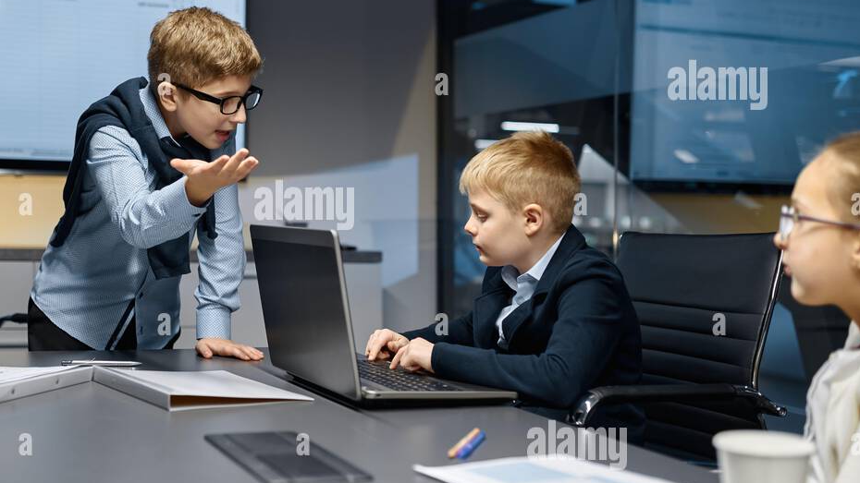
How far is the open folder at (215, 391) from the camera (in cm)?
148.3
